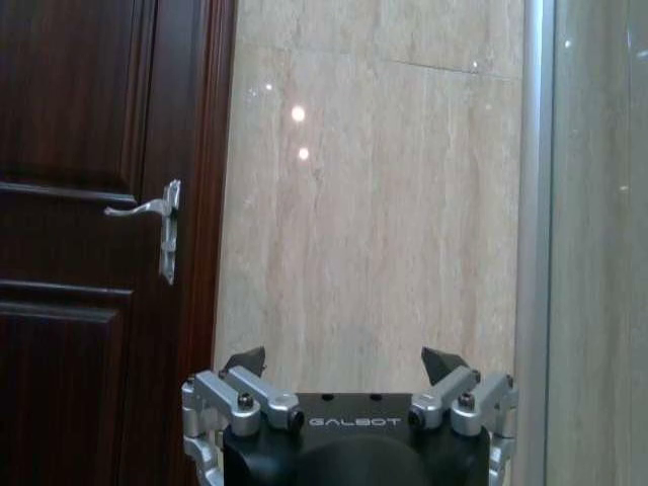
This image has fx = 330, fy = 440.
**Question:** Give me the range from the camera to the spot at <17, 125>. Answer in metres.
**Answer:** Maybe 0.62 m.

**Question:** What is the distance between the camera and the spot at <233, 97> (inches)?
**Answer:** That's 22 in.

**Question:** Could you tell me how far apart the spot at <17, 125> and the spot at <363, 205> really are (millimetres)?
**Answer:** Looks like 673 mm.

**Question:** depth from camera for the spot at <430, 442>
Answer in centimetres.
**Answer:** It's 12 cm away.

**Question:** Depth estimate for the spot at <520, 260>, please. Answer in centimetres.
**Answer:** About 56 cm from the camera.

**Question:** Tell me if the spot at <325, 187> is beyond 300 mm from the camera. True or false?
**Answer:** true

